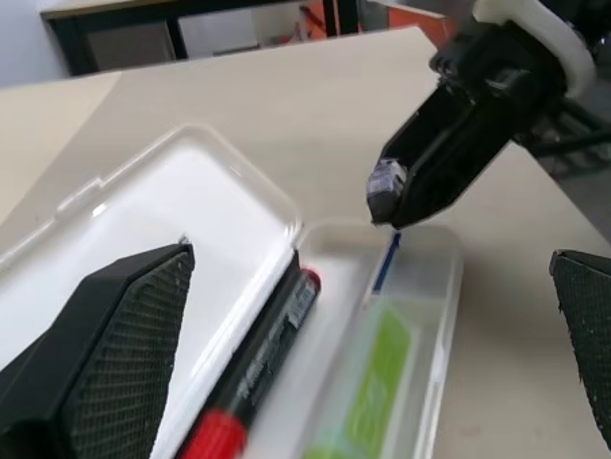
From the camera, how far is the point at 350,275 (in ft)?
0.97

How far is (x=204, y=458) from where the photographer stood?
199mm

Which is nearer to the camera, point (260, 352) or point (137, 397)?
point (137, 397)

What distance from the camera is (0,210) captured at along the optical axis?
0.44 meters

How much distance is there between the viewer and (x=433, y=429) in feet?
0.70

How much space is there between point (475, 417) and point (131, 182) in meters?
0.20

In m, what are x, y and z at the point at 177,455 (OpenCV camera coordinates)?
(-0.049, 0.087, 0.204)

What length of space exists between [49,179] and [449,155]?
383 millimetres

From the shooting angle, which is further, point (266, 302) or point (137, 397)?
point (266, 302)

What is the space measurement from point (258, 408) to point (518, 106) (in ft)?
0.57

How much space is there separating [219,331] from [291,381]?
41 millimetres

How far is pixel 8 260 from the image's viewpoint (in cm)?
22.0

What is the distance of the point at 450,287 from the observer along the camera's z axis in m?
0.28

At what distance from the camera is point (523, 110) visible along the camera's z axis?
22.5cm

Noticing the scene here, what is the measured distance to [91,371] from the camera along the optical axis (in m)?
0.06

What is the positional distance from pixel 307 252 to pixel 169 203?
8.6 cm

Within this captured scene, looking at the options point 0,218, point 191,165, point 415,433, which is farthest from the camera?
point 0,218

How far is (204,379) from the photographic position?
0.23m

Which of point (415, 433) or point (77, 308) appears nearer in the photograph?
point (77, 308)

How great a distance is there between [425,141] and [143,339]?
0.20 m

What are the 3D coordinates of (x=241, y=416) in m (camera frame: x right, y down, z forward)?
(-0.026, 0.076, 0.216)

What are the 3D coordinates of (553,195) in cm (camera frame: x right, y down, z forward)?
(16.2, -2.2, 33.6)

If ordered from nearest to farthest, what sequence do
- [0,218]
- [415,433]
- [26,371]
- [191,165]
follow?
[26,371] → [415,433] → [191,165] → [0,218]
